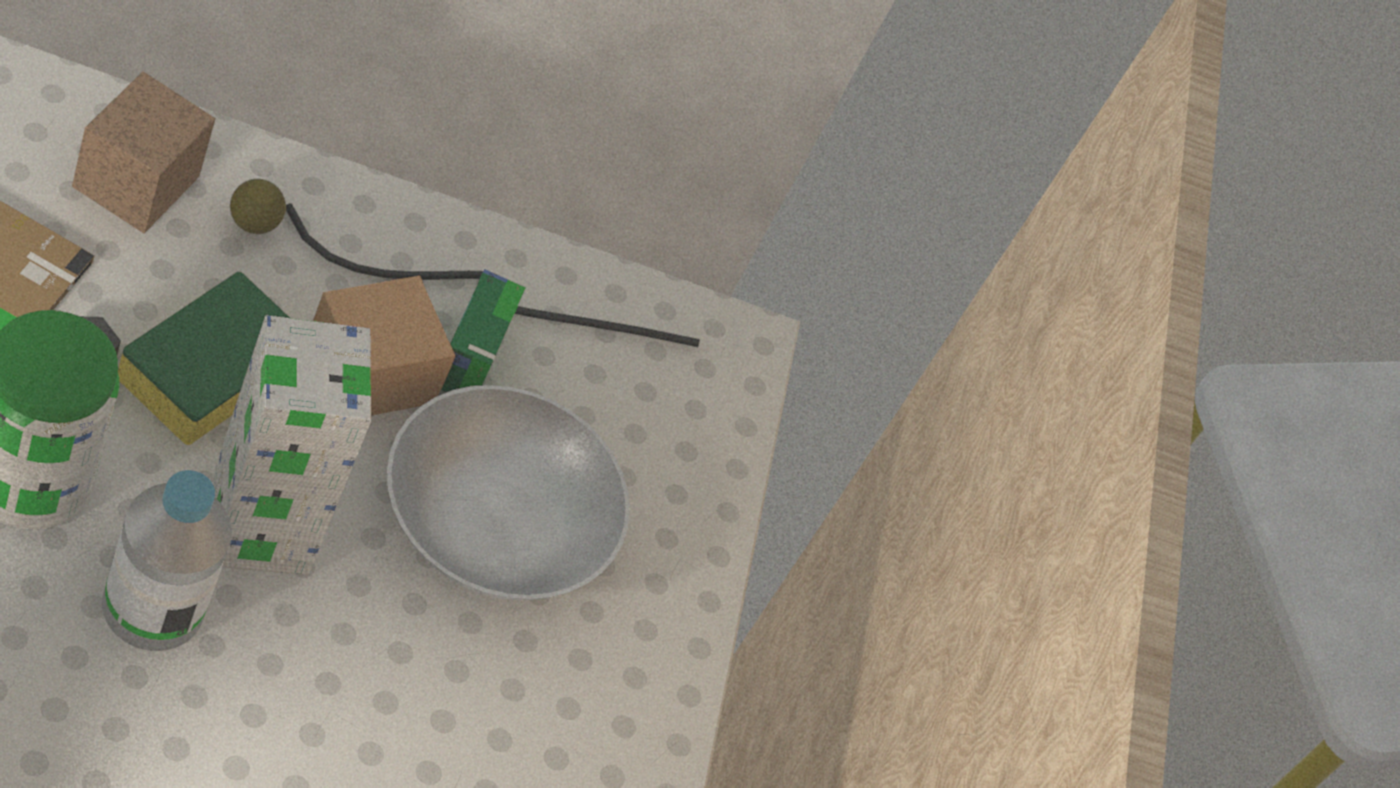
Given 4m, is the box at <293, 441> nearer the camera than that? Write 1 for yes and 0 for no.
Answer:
1
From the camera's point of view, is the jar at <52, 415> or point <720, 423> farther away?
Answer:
Point <720, 423>.
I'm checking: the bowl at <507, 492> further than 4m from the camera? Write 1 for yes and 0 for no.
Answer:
0
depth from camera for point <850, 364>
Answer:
~3.19m.
